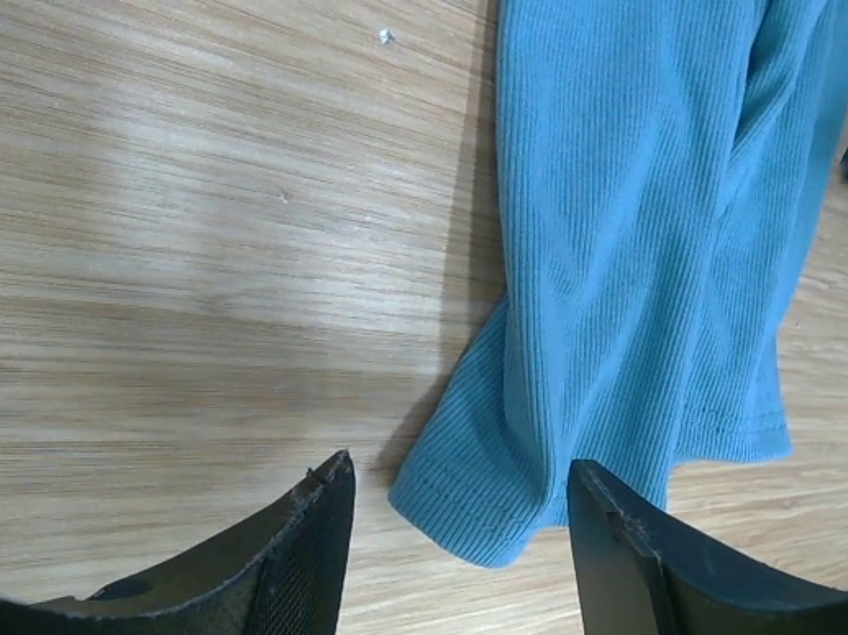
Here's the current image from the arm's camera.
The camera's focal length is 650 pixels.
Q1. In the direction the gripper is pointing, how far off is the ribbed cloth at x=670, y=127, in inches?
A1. approx. 3.9 inches

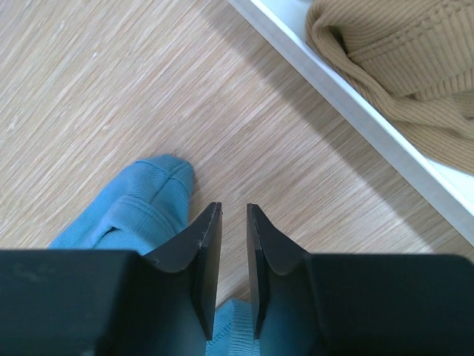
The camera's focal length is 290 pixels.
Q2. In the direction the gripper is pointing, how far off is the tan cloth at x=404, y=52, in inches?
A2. approx. 0.3 inches

